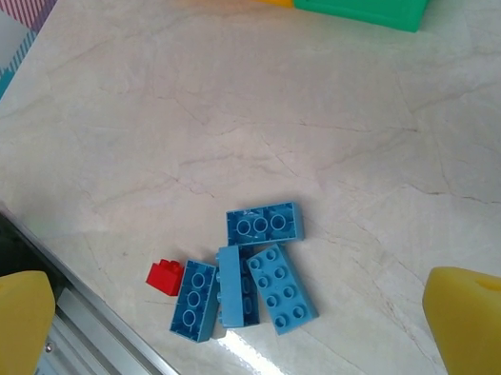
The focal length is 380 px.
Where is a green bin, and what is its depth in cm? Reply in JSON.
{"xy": [359, 6], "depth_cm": 32.7}
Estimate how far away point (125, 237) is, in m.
0.413
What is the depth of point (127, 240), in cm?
41.1
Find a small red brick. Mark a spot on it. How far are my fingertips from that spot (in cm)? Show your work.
Where the fingertips would meet: pixel (236, 288), depth ≈ 9.3 cm
Small red brick: pixel (165, 276), depth ≈ 33.8 cm
Forward = object depth - fingertip depth = 33.8 - 9.3 = 24.5 cm
Right of the fingertips ≈ -6.1 cm
Down from the fingertips ≈ 8.1 cm
Straight-line distance = √(forward² + right² + down²) = √(24.5² + (-6.1)² + 8.1²) = 26.5 cm
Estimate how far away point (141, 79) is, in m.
0.485
